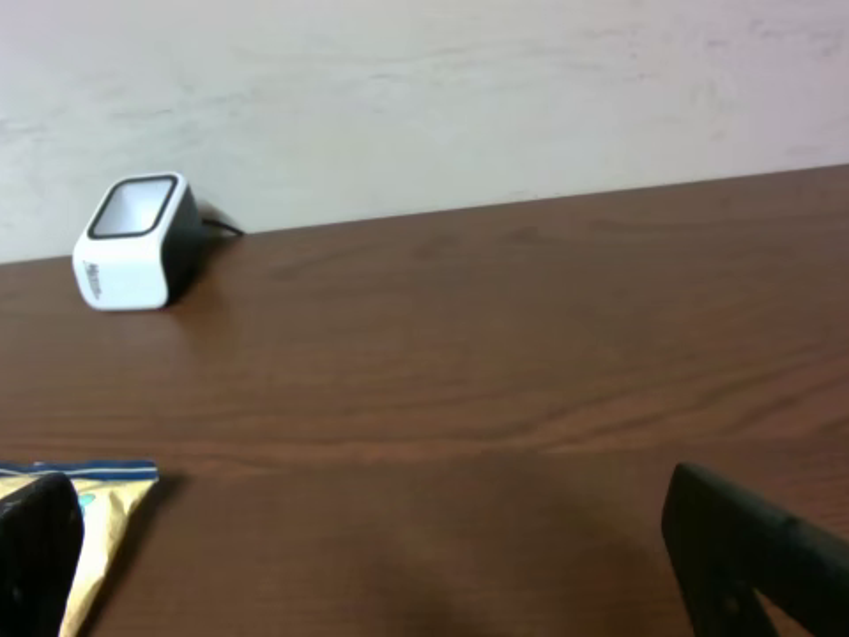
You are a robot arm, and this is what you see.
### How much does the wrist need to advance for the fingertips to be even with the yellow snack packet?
~165 mm

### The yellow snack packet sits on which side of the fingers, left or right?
left

